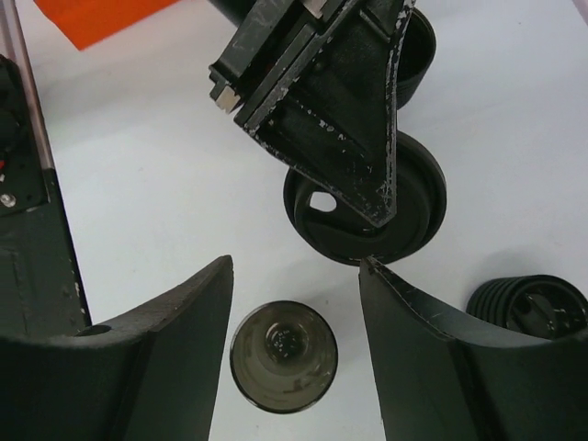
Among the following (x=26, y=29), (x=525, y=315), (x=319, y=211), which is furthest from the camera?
(x=26, y=29)

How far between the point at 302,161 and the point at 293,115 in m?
0.020

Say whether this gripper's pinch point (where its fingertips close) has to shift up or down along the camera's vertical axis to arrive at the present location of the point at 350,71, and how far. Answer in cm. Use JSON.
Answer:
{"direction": "up", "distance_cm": 7.5}

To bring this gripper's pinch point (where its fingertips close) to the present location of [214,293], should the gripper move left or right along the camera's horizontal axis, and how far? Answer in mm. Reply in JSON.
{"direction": "left", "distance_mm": 26}

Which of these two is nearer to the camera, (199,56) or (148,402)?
(148,402)

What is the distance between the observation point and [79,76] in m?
0.450

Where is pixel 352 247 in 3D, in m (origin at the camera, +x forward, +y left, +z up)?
(0.199, -0.030, -0.014)

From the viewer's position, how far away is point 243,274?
1.309 feet

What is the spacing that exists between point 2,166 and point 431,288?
1.673 ft

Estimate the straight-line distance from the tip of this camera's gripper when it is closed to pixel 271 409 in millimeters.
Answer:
189

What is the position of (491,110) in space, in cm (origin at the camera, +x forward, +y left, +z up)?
(44.3, -24.1, 13.9)

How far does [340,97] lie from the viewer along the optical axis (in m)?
0.144

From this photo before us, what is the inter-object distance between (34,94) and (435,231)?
50.3 cm

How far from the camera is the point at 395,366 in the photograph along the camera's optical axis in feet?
0.309

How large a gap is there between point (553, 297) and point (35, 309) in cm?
53.0

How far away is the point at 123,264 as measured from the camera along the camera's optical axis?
401mm

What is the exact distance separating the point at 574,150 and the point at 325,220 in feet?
1.348

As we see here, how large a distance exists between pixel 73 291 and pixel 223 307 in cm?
34.7

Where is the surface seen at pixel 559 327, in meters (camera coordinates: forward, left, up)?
(0.331, -0.243, -0.098)

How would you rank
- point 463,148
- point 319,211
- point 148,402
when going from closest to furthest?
point 148,402 → point 319,211 → point 463,148

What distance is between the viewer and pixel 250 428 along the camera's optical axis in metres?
0.366

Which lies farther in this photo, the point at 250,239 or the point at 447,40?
the point at 447,40

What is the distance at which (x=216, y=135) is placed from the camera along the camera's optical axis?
1.423 feet

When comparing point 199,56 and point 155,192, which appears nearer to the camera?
point 155,192

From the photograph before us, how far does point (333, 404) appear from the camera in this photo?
37.1 cm

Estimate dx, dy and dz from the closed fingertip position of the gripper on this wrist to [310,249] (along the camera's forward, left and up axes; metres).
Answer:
(0.256, -0.015, -0.013)

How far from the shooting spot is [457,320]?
0.082 m
